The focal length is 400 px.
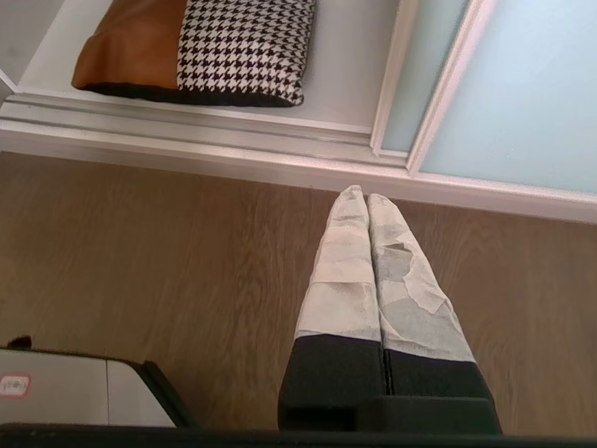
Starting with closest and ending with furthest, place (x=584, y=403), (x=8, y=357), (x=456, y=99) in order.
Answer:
(x=8, y=357) → (x=456, y=99) → (x=584, y=403)

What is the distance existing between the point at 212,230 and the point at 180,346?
22.2cm

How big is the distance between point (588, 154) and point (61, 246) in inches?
37.60

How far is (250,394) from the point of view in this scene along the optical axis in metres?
0.686

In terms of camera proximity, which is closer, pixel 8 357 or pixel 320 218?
pixel 8 357

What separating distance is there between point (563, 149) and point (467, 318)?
1.116 ft

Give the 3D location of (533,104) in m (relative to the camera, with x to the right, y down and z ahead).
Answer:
(0.333, -0.169, 0.540)

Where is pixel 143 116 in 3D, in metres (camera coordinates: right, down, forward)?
(-0.308, -0.214, 0.821)

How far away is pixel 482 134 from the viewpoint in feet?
2.016

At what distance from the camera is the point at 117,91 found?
0.769 metres

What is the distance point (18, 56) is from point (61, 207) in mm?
318

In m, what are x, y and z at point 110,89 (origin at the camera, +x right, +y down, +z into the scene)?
(-0.348, -0.250, 0.766)

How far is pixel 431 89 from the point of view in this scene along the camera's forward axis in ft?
1.945

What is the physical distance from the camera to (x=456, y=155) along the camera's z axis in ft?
2.206

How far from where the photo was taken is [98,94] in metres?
0.839

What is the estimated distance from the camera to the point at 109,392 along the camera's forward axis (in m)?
0.453

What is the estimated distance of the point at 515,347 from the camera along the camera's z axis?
0.711 meters

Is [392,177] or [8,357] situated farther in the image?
[392,177]

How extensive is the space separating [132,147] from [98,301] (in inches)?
11.74

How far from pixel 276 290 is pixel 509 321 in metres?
0.443

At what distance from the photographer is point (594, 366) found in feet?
2.290

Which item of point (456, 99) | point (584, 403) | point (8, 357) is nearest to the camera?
point (8, 357)
